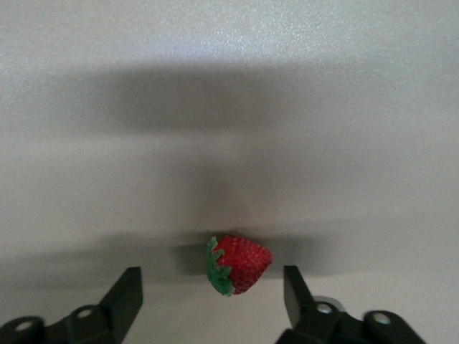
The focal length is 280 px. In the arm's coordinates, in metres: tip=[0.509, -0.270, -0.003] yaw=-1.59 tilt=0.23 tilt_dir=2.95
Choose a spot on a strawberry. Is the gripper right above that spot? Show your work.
Strawberry: pixel (237, 261)
Where the gripper would land: (213, 273)
Offset right in the picture ≈ 0.015 m
Offset up in the picture ≈ 0.020 m
Picture right, in the arm's axes = (cos(yaw), sin(yaw)) = (cos(-1.59), sin(-1.59)) = (-0.019, -1.000)
Picture up, in the arm's axes = (-sin(yaw), cos(yaw)) = (1.000, -0.019)
Move = offset right × picture right + offset up × picture up = 0.015 × (-0.019, -1.000) + 0.020 × (1.000, -0.019) = (0.020, -0.015) m
Target = tip + move = (0.509, -0.270) + (0.020, -0.015) = (0.529, -0.285) m
Length of the move = √(0.020² + (-0.015)²) = 0.025 m
Lined up (within 0.02 m)? 0.025 ≥ 0.02, so no
